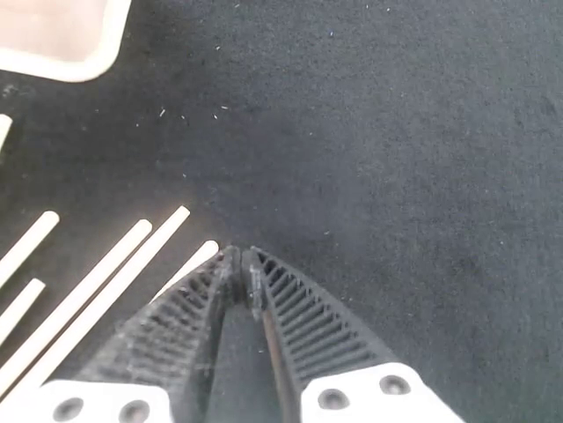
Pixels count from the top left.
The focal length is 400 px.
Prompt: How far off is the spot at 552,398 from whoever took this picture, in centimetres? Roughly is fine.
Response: 16 cm.

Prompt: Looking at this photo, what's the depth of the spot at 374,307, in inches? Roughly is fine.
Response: 6 in.

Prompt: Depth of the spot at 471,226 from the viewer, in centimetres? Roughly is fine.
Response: 18 cm.

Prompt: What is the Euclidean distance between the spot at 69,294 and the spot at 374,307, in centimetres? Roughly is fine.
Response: 11 cm.

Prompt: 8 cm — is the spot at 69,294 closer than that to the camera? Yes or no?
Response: No.

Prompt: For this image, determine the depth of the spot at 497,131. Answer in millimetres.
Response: 193 mm.

